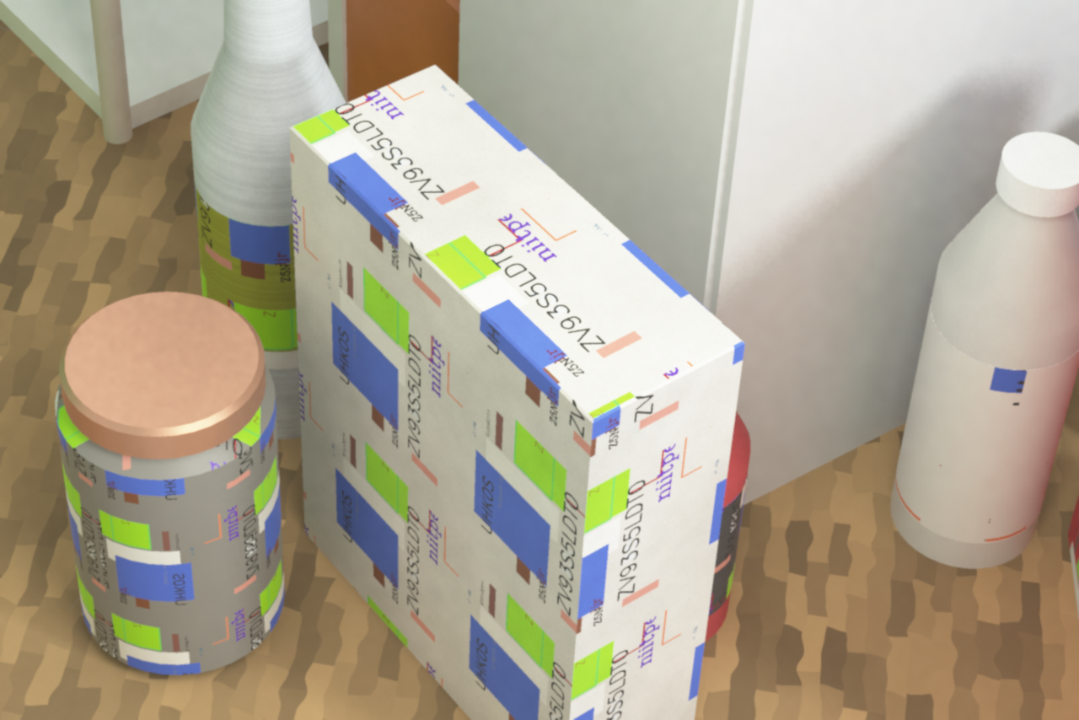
Estimate the distance between the camera and the spot at pixel <1074, 399>. Report lengths in centimeters. approximately 106.6 centimetres
how far the box at pixel <504, 414> from the bottle at pixel <995, 366>
Report lengths in centimeters. approximately 20.8 centimetres
Is the box at pixel <504, 414> nearer the camera than the spot at pixel <824, 373> is? yep
